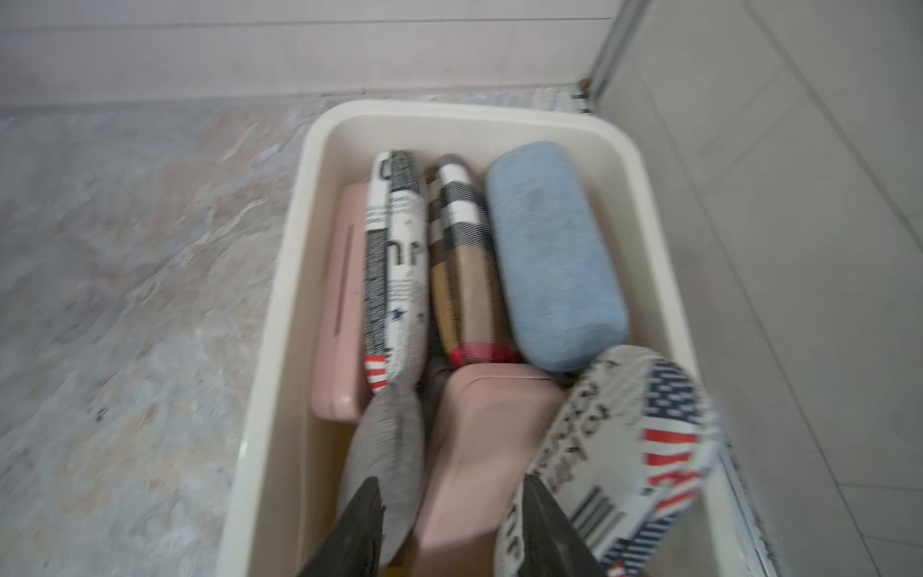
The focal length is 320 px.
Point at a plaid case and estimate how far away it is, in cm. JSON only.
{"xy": [469, 305], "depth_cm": 19.6}
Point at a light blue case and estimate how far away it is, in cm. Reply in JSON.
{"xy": [565, 303], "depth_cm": 17.9}
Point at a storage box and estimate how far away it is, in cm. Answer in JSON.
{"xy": [293, 447], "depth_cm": 18.7}
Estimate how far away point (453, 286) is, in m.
0.201
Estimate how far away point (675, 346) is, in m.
0.190
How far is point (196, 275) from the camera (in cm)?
36.9
